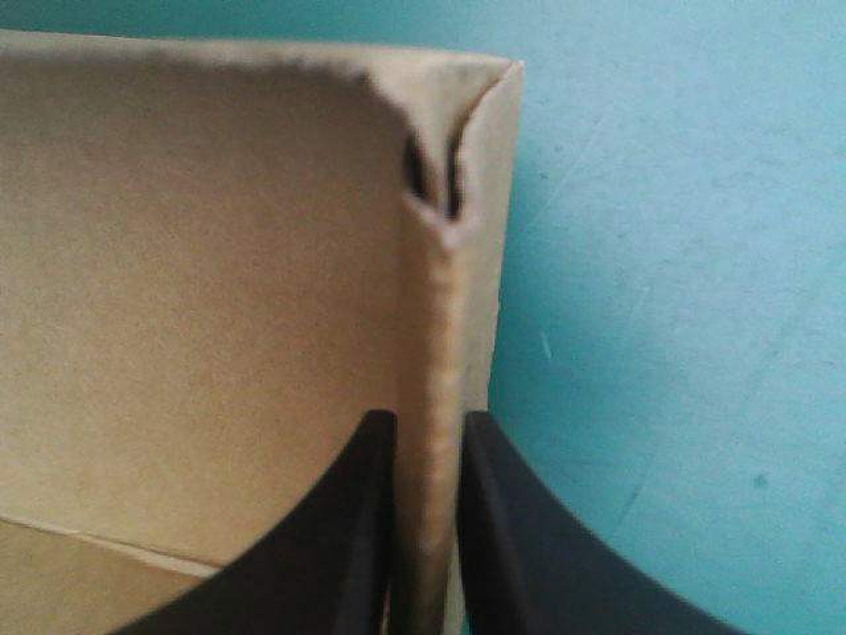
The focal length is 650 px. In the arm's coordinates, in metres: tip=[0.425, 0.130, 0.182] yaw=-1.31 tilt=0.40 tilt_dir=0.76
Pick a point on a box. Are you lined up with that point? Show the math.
Box: pixel (200, 293)
Spot straight below the gripper: (482, 379)
Gap right in the picture ≈ -0.077 m
Gap up in the picture ≈ 0.028 m
Picture right, in the arm's axes = (cos(yaw), sin(yaw)) = (cos(-1.31), sin(-1.31)) = (0.258, -0.966)
Picture up, in the arm's axes = (-sin(yaw), cos(yaw)) = (0.966, 0.258)
Move = gap right × picture right + gap up × picture up = -0.077 × (0.258, -0.966) + 0.028 × (0.966, 0.258) = (0.007, 0.082) m
New position = tip + move = (0.425, 0.130) + (0.007, 0.082) = (0.432, 0.212) m
Distance to move = √(0.007² + 0.082²) = 0.082 m
Lined up (within 0.02 m)? 0.082 ≥ 0.02, so no
